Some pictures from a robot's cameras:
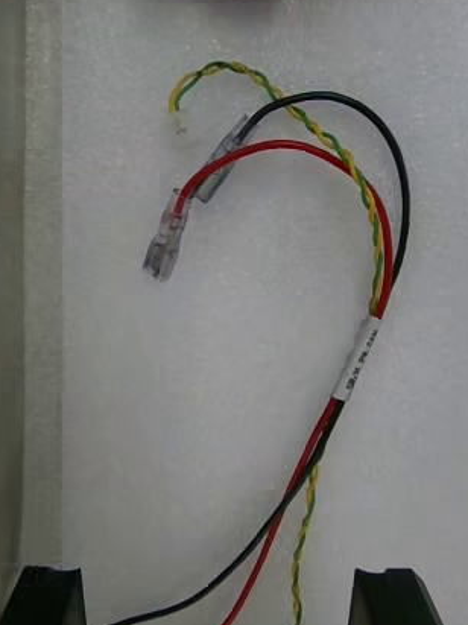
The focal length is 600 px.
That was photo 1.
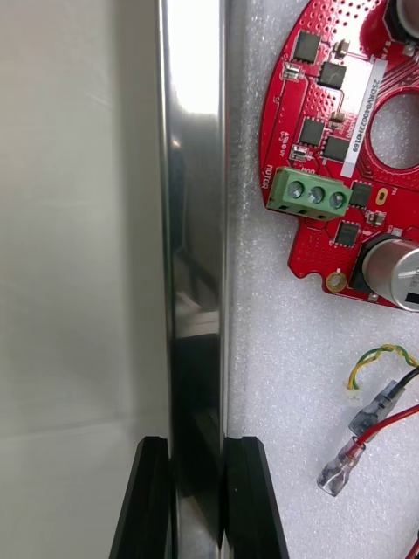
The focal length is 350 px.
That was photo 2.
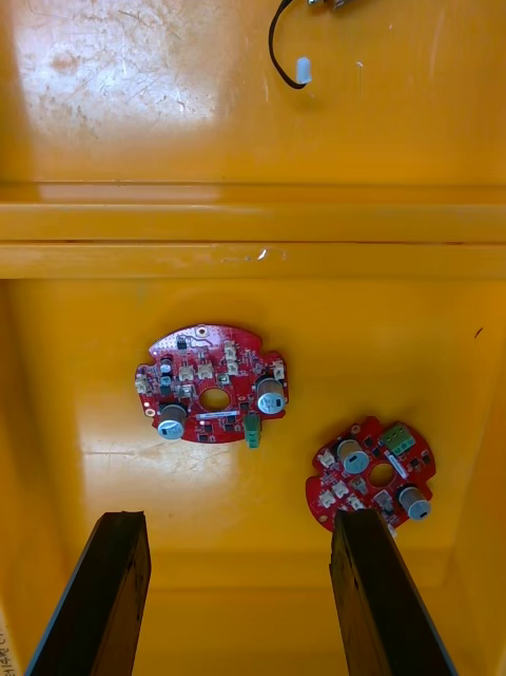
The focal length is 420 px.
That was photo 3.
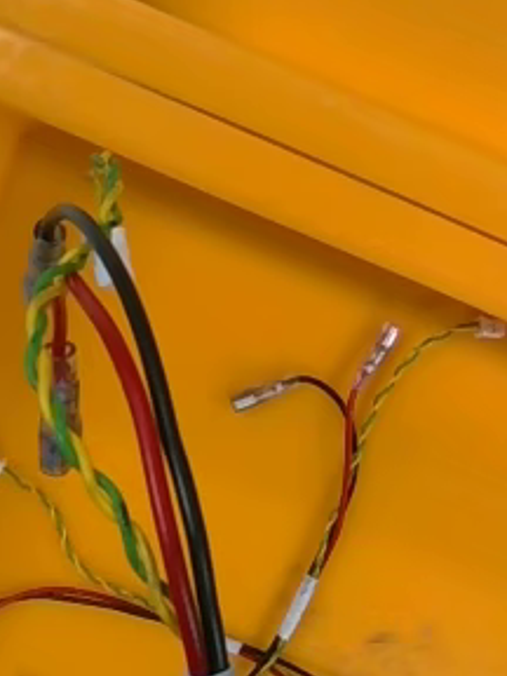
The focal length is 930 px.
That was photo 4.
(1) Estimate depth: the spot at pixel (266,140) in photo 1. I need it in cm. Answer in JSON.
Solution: {"value_cm": 14.7}
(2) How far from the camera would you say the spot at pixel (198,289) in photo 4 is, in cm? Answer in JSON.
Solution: {"value_cm": 27.8}
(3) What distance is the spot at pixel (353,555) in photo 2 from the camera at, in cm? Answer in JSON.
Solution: {"value_cm": 16.7}
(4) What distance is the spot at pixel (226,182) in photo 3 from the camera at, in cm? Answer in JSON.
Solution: {"value_cm": 22.1}
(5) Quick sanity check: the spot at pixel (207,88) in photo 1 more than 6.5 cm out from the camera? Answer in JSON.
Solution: {"value": true}
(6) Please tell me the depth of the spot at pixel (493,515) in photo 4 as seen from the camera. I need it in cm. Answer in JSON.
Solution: {"value_cm": 28.7}
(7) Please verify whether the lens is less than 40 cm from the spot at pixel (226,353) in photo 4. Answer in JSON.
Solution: {"value": true}
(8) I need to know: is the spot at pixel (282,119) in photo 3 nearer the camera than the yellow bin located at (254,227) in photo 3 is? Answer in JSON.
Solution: {"value": false}
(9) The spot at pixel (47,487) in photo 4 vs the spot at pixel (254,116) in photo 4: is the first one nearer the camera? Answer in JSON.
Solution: {"value": false}
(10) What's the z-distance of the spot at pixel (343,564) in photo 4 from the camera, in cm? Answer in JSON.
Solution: {"value_cm": 29.2}
